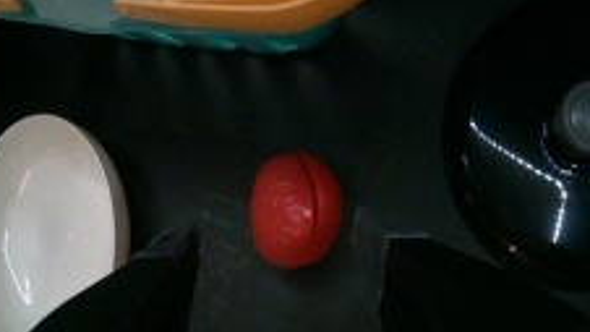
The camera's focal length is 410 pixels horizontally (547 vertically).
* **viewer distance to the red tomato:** 19.2 centimetres
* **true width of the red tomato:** 4.4 centimetres
